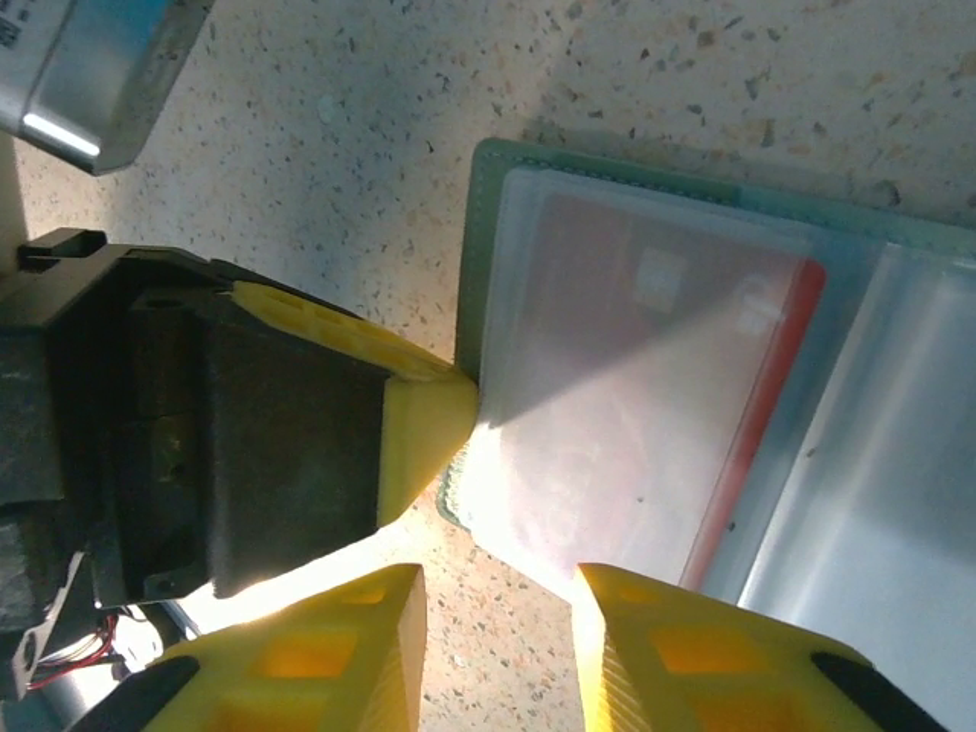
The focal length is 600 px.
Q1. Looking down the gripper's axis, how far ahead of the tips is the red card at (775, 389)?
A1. 24mm

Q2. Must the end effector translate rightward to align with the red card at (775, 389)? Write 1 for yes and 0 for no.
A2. 1

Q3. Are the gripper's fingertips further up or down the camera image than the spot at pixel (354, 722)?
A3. up

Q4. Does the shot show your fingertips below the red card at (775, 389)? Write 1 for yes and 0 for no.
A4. 1

